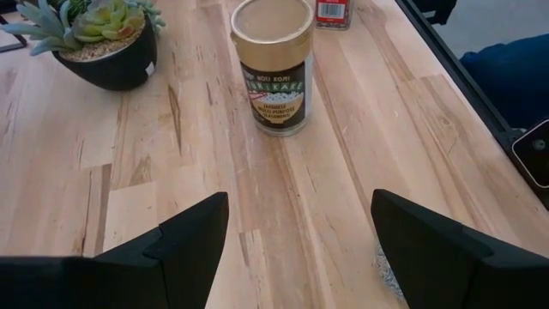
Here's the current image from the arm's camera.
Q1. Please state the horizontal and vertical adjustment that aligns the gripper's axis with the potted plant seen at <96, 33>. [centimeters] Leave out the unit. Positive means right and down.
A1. (-18.2, -7.7)

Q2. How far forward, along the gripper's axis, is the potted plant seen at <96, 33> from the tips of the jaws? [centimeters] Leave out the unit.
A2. 18.9

